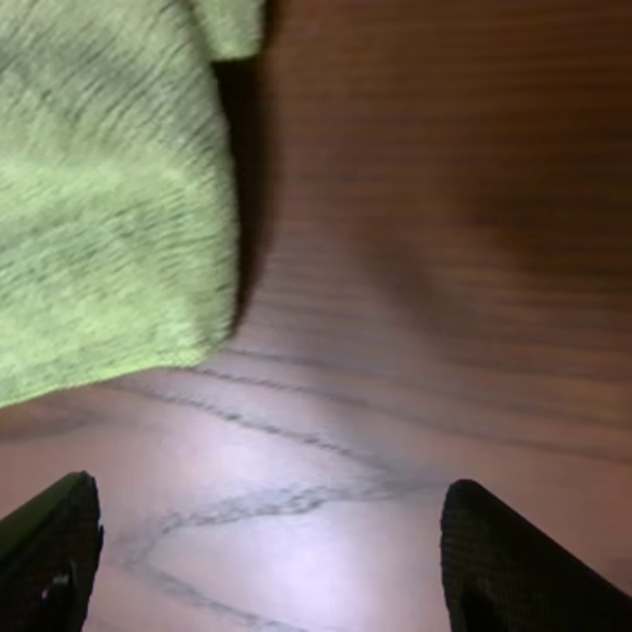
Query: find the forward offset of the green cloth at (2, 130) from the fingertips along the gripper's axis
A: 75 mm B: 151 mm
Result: A
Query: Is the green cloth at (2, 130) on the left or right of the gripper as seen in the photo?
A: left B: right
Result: A
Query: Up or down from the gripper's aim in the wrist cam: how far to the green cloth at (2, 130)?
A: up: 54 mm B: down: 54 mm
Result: A
